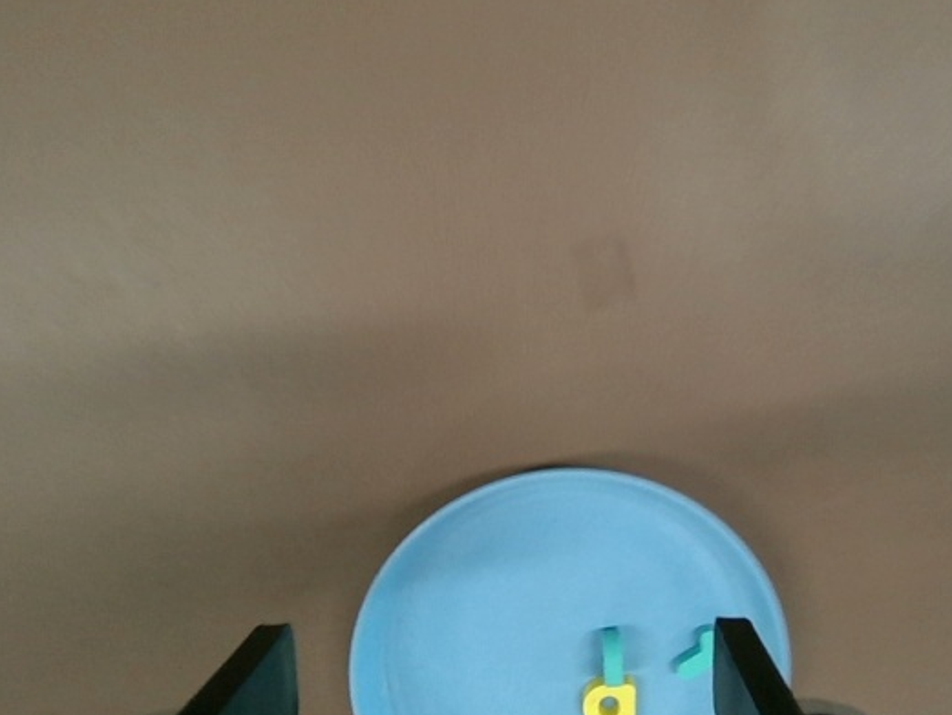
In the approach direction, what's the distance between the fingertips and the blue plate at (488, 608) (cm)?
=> Roughly 15.8 centimeters.
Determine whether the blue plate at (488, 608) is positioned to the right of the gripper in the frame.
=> No.
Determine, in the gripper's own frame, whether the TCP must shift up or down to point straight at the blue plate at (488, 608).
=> Down.
